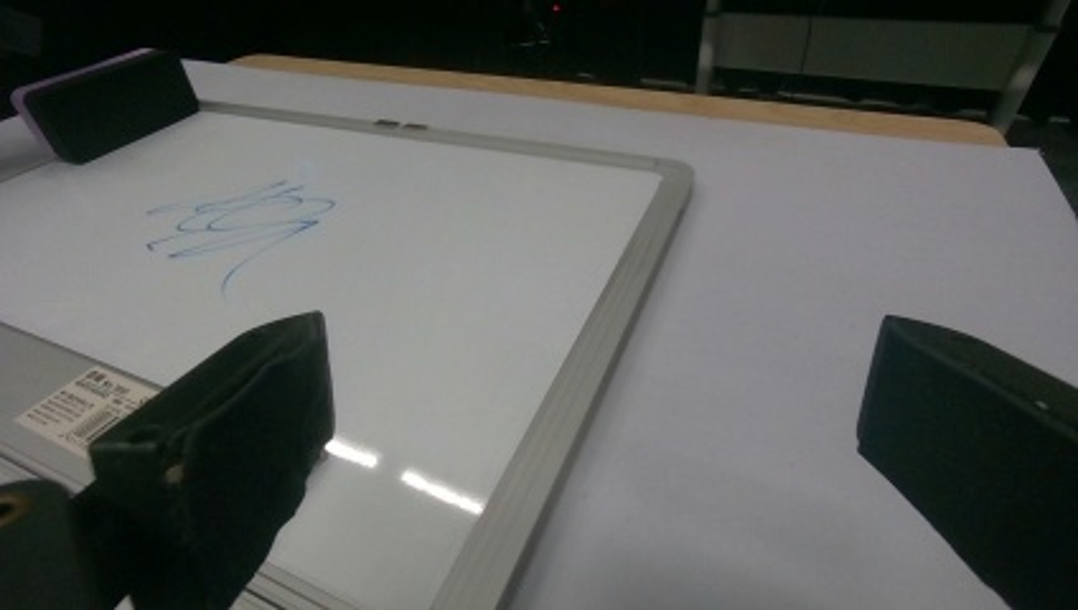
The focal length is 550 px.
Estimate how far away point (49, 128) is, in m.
0.369
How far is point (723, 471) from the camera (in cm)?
18.1
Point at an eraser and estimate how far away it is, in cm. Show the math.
Location: (110, 105)
Opposite edges: (40, 131), (185, 69)
Apparent span = sqrt((185 - 40)^2 + (131 - 69)^2) = 158 px
True span ≈ 11.0 cm
Depth = focal length * true span / apparent span = 550 * 11.0 / 158 = 38.3 cm
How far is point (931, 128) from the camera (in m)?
0.416
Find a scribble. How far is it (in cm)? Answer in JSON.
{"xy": [237, 222], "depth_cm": 31.5}
